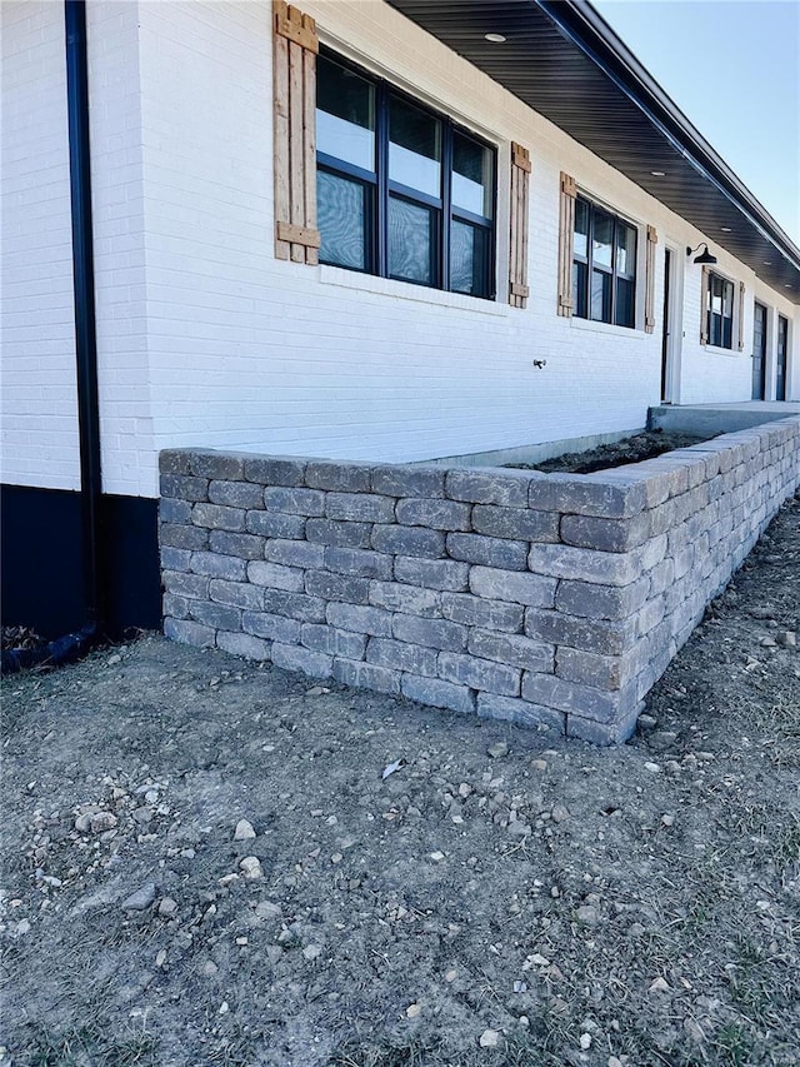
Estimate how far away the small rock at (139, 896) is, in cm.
236.7
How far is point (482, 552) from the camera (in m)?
3.29
